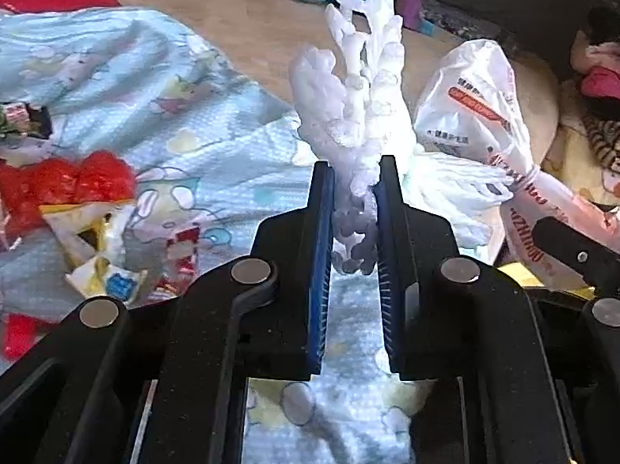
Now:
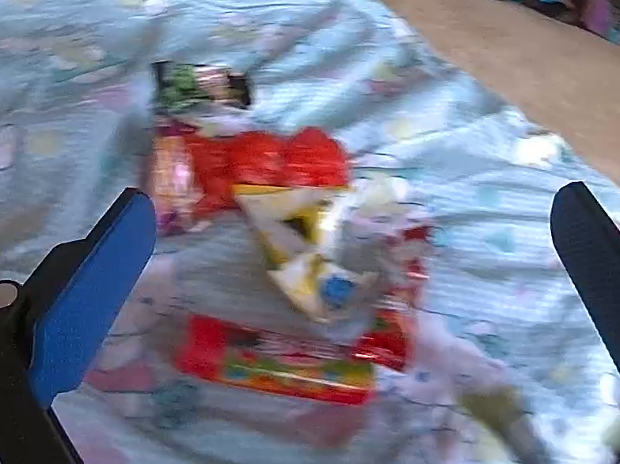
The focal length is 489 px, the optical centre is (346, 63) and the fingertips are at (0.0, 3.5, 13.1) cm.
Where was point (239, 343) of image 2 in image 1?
[44, 333]
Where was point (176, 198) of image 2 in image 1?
out of view
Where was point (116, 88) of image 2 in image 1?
out of view
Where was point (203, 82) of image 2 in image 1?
[10, 118]
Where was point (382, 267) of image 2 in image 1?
[159, 266]
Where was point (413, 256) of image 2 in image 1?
[186, 254]
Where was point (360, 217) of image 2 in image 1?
[148, 225]
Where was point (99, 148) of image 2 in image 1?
out of view
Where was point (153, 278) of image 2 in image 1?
out of view
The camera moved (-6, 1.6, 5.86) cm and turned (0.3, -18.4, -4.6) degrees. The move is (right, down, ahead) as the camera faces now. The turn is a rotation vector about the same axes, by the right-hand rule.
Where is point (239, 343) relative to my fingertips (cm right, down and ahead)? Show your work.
Match in image 1: (44, 333)
Lens distortion: too large to triangulate
Depth ≈ 18.6 cm
Right of the camera ≈ -4.7 cm
Down from the camera ≈ 12.4 cm
From the fingertips = (right, down, depth) - fingertips = (-4.7, 12.4, 18.6) - (0.0, 3.5, 13.1) = (-4.7, 8.9, 5.5) cm
Is that point where the fingertips would close? no
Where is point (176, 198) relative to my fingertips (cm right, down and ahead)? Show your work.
Match in image 1: out of view, so can't triangulate
Depth ≈ 27.8 cm
Right of the camera ≈ -10.4 cm
Down from the camera ≈ 8.3 cm
From the fingertips = (right, down, depth) - fingertips = (-10.4, 8.3, 27.8) - (0.0, 3.5, 13.1) = (-10.4, 4.8, 14.7) cm
Is that point where the fingertips would close? no
